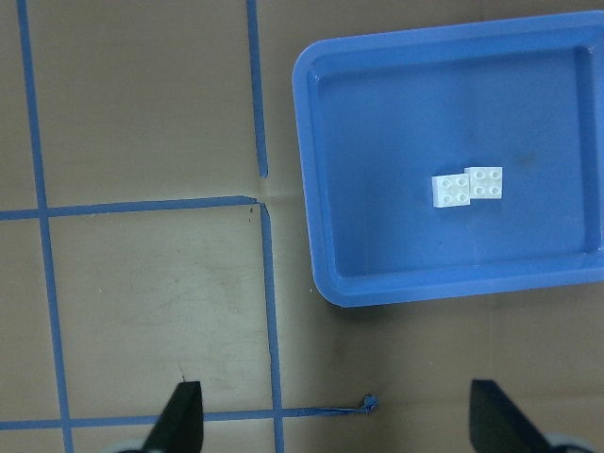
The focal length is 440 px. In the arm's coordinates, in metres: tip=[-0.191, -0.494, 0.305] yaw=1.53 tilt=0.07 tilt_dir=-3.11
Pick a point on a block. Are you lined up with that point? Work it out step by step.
Block: at (449, 188)
Where the gripper would land: (320, 272)
Error right in the image ~ 0.134 m
Error up in the image ~ 0.083 m
Image right, in the arm's axes = (cos(yaw), sin(yaw)) = (cos(1.53), sin(1.53)) = (0.041, 0.999)
Image up, in the arm's axes = (-sin(yaw), cos(yaw)) = (-0.999, 0.041)
Move = error right * image right + error up * image up = 0.134 * (0.041, 0.999) + 0.083 * (-0.999, 0.041) = (-0.077, 0.137) m
New position = tip + move = (-0.191, -0.494) + (-0.077, 0.137) = (-0.268, -0.357) m
Distance to move = sqrt((-0.077)**2 + 0.137**2) = 0.157 m
Lined up (within 0.02 m)? 0.157 >= 0.02, so no
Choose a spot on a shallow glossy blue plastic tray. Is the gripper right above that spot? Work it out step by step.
Shallow glossy blue plastic tray: at (399, 109)
Where the gripper would land: (320, 272)
Error right in the image ~ 0.087 m
Error up in the image ~ 0.167 m
Image right, in the arm's axes = (cos(yaw), sin(yaw)) = (cos(1.53), sin(1.53)) = (0.041, 0.999)
Image up, in the arm's axes = (-sin(yaw), cos(yaw)) = (-0.999, 0.041)
Move = error right * image right + error up * image up = 0.087 * (0.041, 0.999) + 0.167 * (-0.999, 0.041) = (-0.163, 0.094) m
New position = tip + move = (-0.191, -0.494) + (-0.163, 0.094) = (-0.354, -0.400) m
Distance to move = sqrt((-0.163)**2 + 0.094**2) = 0.188 m
Lined up (within 0.02 m)? 0.188 >= 0.02, so no
